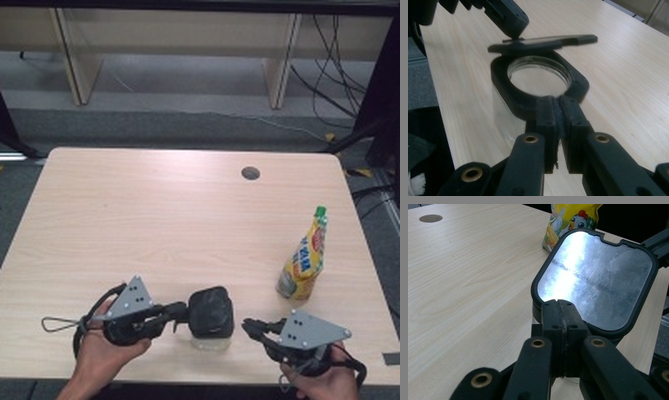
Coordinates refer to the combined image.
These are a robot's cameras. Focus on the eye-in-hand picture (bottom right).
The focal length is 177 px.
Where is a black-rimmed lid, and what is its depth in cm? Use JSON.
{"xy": [595, 280], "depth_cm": 13.0}
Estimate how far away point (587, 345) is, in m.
0.069
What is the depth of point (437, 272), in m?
0.277
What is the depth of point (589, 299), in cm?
12.3
